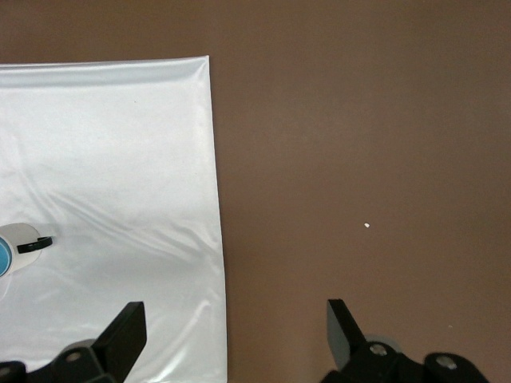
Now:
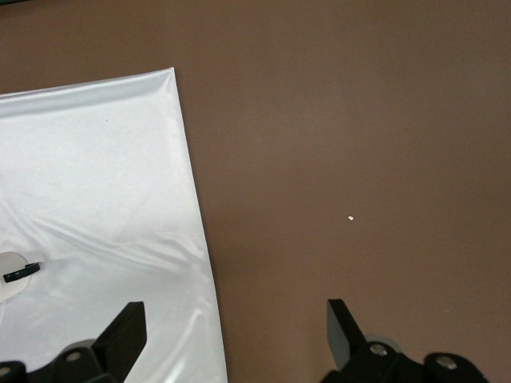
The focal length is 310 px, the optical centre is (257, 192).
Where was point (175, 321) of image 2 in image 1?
[181, 310]
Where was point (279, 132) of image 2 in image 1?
[306, 132]
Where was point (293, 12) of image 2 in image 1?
[334, 14]
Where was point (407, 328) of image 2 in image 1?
[409, 339]
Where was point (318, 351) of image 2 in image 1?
[320, 353]
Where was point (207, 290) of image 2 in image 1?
[217, 282]
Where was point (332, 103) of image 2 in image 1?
[362, 109]
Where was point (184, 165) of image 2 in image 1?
[208, 155]
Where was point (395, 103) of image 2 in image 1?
[424, 116]
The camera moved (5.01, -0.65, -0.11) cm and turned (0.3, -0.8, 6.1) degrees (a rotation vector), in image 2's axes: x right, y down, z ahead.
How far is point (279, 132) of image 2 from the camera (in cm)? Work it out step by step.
Match in image 1: (306, 132)
Lens distortion: small
Corrected for the turn = (306, 132) rotated by (-0.3, 0.8, -6.1) degrees = (304, 128)
Shift in x = 304 − 279 = 25 px
Pixels from centre = 304 − 257 = 47 px
Depth = (focal length × move right − pixels from centre × move ahead) / shift = (310 × 5.01 − 47 × (-0.11)) / 25 = (1553.1 − (-5.17)) / 25 = 1558.27 / 25 = 62.3 cm
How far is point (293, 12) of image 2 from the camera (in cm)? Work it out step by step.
Match in image 1: (334, 14)
Lens distortion: small
Corrected for the turn = (334, 14) rotated by (-0.3, 0.8, -6.1) degrees = (319, 8)
Shift in x = 319 − 293 = 26 px
Pixels from centre = 319 − 257 = 62 px
Depth = (focal length × move right − pixels from centre × move ahead) / shift = (310 × 5.01 − 62 × (-0.11)) / 26 = (1553.1 − (-6.82)) / 26 = 1559.92 / 26 = 60.0 cm
